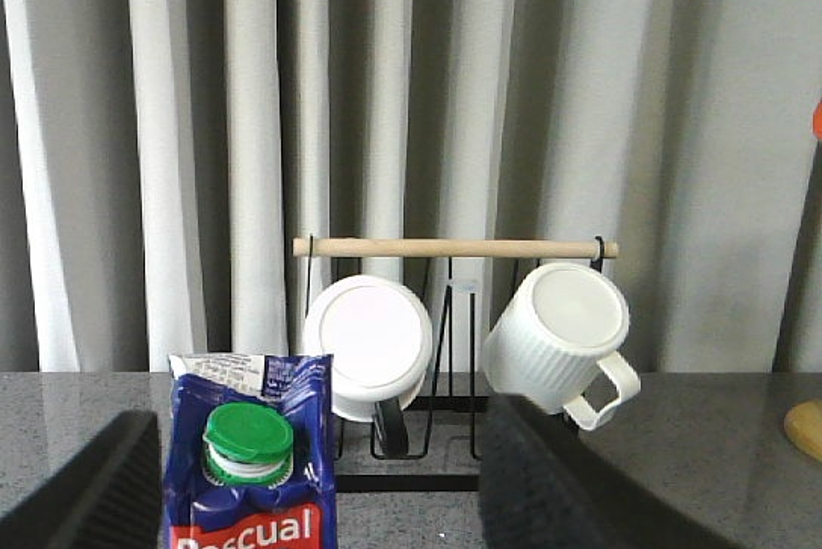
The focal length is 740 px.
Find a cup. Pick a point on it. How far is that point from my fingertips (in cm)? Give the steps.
Where the fingertips would meet: pixel (336, 478), depth ~ 11.6 cm
Cup: pixel (558, 334), depth ~ 49.1 cm
Forward = object depth - fingertip depth = 49.1 - 11.6 = 37.5 cm
Right of the fingertips ~ 14.5 cm
Down from the fingertips ~ 1.2 cm
Total distance = sqrt(forward**2 + right**2 + down**2) = sqrt(37.5**2 + 14.5**2 + 1.2**2) = 40.2 cm
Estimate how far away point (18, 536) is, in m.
0.077
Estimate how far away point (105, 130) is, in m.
0.684
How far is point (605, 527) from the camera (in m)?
0.076
